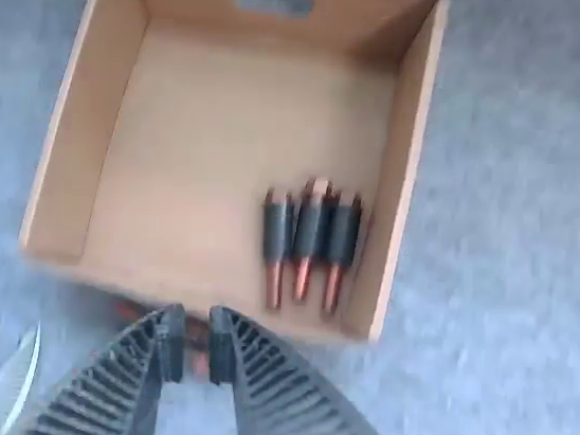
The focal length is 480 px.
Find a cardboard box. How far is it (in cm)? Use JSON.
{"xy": [200, 102], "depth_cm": 30.9}
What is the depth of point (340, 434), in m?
0.084
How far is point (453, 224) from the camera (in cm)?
27.9
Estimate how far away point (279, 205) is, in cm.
28.0
